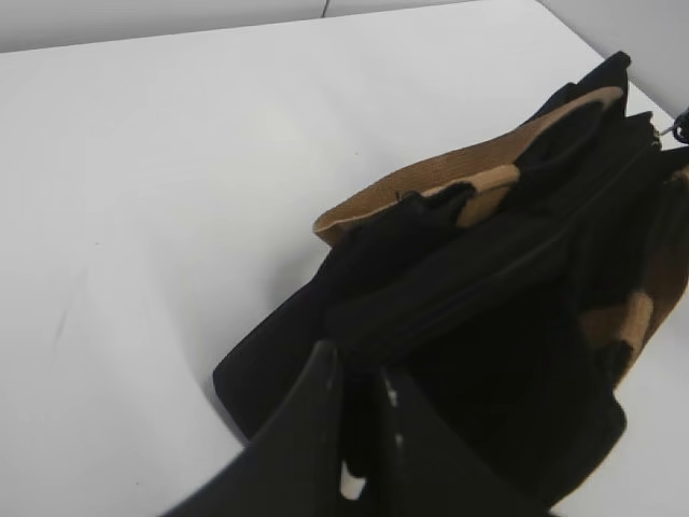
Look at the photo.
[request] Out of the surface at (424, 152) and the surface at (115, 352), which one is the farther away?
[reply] surface at (424, 152)
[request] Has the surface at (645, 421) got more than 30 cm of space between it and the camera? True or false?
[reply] true
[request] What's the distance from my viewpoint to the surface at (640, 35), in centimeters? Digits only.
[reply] 75.6
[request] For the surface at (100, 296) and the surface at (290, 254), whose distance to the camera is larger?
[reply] surface at (290, 254)
